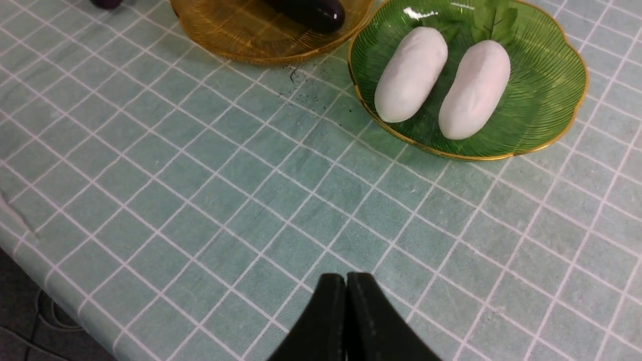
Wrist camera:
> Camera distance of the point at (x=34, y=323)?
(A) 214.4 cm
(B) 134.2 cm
(B) 134.2 cm
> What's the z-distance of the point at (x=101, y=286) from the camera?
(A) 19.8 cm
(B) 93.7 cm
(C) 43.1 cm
(C) 43.1 cm
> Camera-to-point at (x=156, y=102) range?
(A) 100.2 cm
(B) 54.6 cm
(B) 54.6 cm
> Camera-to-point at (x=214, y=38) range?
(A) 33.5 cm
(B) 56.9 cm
(B) 56.9 cm
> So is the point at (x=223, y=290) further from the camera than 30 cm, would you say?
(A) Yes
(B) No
(A) Yes
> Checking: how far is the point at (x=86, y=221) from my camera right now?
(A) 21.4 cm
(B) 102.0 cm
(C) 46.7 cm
(C) 46.7 cm
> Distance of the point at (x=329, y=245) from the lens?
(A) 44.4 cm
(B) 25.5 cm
(A) 44.4 cm
